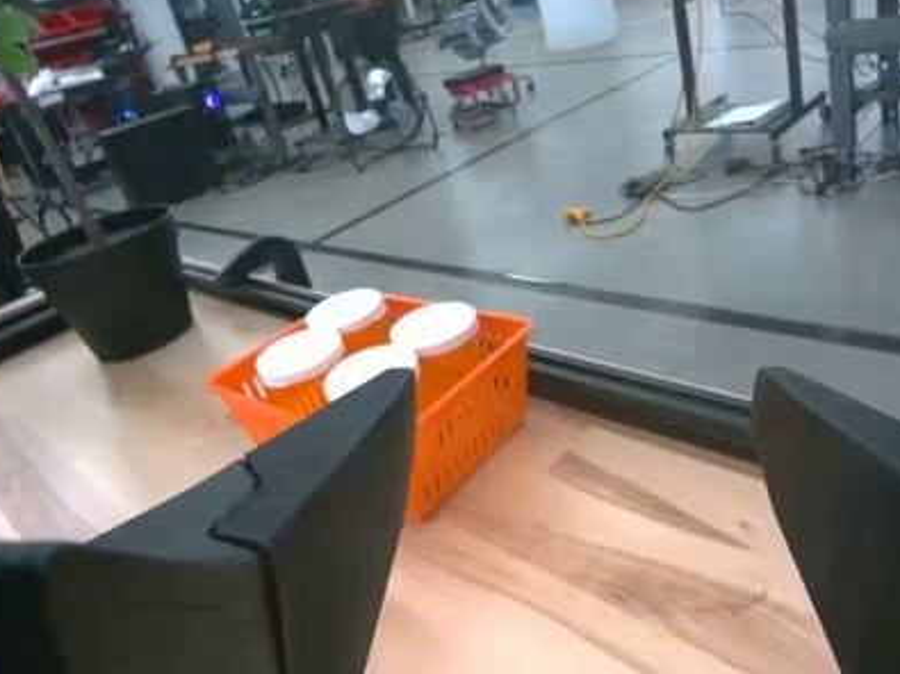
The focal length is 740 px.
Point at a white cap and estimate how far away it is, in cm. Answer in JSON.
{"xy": [297, 358], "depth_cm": 38.1}
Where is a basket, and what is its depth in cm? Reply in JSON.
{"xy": [475, 415], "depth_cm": 35.5}
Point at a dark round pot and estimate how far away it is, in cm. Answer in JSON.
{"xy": [115, 288], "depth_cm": 57.3}
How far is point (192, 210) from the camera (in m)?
4.489
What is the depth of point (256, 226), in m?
3.884
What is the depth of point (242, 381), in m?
0.414
